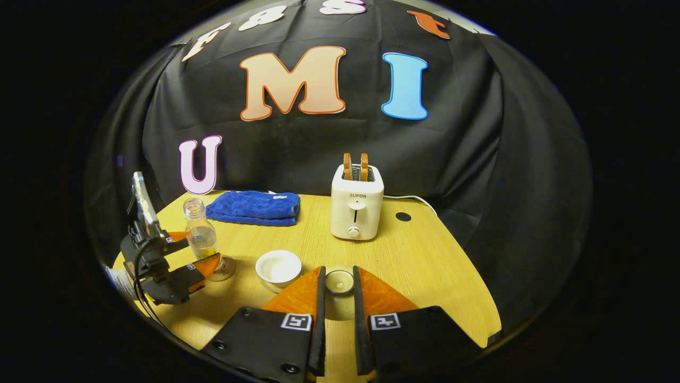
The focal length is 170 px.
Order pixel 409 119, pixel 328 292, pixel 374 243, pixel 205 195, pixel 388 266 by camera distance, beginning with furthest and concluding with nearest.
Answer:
pixel 205 195 → pixel 409 119 → pixel 374 243 → pixel 388 266 → pixel 328 292

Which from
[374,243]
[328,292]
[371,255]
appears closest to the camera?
[328,292]

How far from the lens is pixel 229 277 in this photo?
11.12 inches

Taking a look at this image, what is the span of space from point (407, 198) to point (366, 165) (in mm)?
323

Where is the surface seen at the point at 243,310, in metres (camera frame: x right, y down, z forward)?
(-0.055, 0.073, 0.063)

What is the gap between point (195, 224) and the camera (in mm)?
229

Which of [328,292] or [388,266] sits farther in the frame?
[388,266]

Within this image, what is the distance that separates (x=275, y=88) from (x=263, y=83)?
59mm

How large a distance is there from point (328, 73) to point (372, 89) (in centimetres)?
16.2

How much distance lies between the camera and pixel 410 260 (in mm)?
366

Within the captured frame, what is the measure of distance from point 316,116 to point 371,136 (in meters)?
0.209

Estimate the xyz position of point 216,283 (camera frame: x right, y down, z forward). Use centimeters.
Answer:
(-28.1, 22.2, 25.8)

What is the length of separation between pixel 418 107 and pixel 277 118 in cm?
50.5

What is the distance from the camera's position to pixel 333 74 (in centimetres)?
43.6

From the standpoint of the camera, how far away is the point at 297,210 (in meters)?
0.567

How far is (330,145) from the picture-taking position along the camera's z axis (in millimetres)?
594

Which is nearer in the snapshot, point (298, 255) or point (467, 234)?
point (298, 255)

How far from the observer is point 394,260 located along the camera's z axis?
37.1cm

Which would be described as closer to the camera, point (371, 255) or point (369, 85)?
point (371, 255)

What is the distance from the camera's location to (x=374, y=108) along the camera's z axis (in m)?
0.500

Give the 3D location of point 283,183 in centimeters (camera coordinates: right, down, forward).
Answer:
(-24.4, -6.1, 69.3)

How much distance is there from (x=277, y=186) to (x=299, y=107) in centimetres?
38.0

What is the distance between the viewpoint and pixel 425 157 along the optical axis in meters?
0.550
